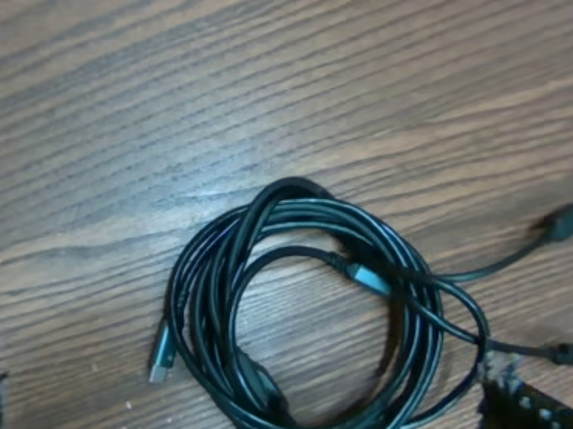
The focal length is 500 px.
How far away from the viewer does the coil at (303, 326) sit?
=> 24.7 centimetres.
